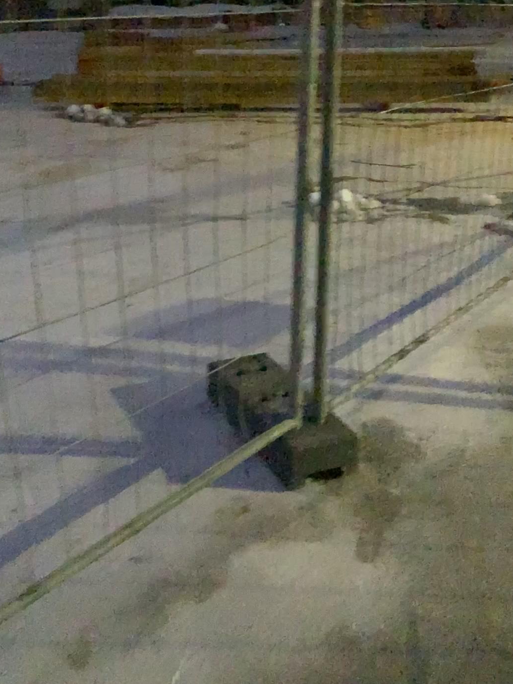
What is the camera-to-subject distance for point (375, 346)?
11.0ft

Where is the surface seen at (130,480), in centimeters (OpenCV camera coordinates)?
(-38, 41, 238)

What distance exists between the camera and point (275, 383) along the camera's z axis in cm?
272

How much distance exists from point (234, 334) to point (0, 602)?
5.37 ft

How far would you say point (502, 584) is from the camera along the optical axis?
6.72ft

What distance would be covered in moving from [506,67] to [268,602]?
93.4 inches

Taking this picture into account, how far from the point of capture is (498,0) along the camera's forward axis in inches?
119

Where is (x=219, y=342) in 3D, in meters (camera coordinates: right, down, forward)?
(-0.15, 0.00, 3.25)

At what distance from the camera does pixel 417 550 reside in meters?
2.16

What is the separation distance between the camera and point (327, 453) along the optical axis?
96.5 inches

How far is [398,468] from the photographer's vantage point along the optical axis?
2.52 meters

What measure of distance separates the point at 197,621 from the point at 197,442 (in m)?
0.77

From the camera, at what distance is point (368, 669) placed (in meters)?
1.79

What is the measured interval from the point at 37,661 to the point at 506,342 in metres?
2.40

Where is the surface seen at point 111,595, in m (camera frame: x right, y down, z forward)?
(-0.35, 0.62, 1.96)

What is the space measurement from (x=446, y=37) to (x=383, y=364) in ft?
4.12

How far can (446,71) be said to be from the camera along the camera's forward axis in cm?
283
